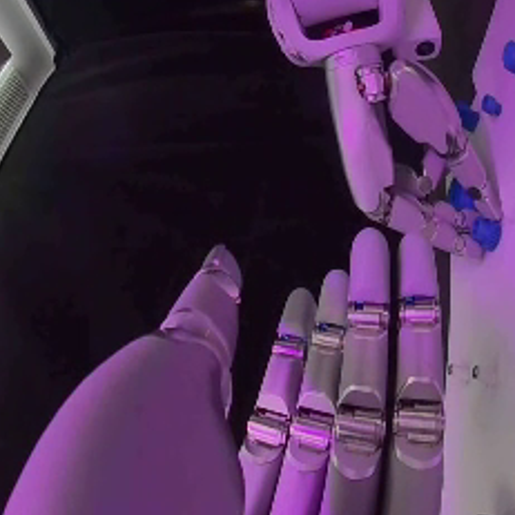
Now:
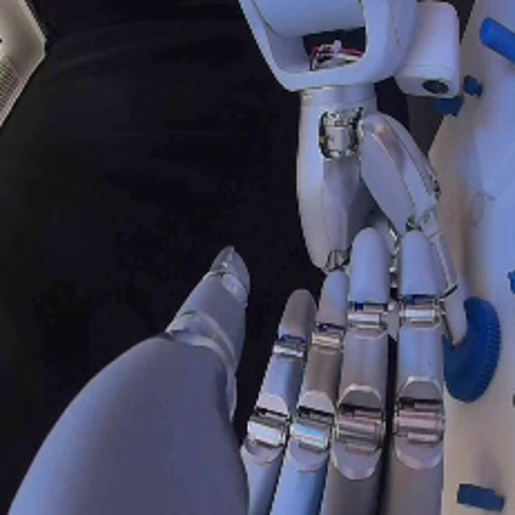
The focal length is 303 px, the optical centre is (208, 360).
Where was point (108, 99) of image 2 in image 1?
[118, 111]
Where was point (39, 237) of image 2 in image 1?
[50, 250]
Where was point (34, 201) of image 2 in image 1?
[46, 214]
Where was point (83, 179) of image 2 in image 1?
[95, 192]
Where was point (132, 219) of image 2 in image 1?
[144, 233]
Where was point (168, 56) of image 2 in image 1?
[178, 68]
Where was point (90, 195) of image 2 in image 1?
[101, 208]
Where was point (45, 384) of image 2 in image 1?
[58, 398]
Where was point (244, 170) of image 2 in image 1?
[256, 183]
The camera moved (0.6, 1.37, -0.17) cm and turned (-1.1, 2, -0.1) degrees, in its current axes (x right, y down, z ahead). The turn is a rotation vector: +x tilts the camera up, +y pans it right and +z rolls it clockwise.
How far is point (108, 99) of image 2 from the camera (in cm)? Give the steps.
In image 1: (118, 111)
Lens distortion: too large to triangulate
Depth by eye ≈ 82.6 cm
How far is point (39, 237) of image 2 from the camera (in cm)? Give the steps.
In image 1: (50, 250)
Lens distortion: too large to triangulate
Depth by eye ≈ 80.1 cm
